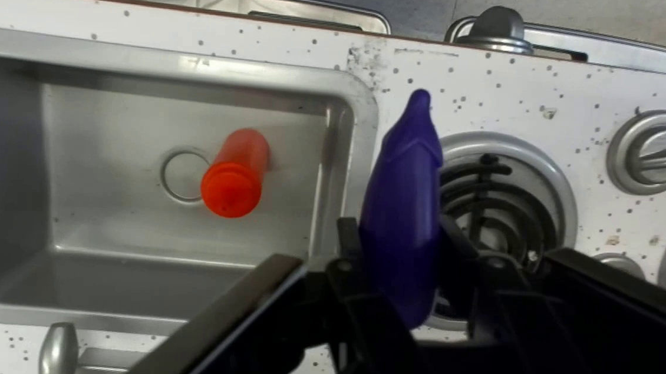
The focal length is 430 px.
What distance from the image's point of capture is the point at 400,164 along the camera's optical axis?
14.6cm

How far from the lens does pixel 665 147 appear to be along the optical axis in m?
0.256

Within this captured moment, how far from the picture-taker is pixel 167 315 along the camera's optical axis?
0.902 ft

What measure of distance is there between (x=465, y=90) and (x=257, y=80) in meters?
0.120

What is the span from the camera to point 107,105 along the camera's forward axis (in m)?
0.309

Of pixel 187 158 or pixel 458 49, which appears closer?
pixel 458 49

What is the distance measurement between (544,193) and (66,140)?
32.8cm

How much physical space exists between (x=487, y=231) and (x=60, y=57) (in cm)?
26.4

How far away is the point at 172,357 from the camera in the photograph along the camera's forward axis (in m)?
0.086

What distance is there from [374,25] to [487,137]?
0.504 feet

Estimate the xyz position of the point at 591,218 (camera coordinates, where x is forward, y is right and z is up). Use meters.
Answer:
(0.270, 0.160, -0.020)

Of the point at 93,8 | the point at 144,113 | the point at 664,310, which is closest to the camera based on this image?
the point at 664,310

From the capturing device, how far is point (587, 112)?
0.832 ft

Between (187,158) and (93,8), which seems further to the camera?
(187,158)

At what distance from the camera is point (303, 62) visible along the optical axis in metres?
0.245

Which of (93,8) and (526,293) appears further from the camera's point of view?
(93,8)

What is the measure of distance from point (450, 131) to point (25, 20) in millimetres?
241

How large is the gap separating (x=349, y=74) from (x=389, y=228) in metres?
0.126

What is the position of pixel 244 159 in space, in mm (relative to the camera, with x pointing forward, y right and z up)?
(254, -52, 16)

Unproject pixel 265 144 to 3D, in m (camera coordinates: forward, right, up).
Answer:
(0.313, -0.049, 0.031)

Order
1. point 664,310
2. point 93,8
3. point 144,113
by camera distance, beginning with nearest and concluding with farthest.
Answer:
point 664,310, point 93,8, point 144,113

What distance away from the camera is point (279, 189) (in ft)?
1.089

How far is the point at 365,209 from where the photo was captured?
15.3 cm
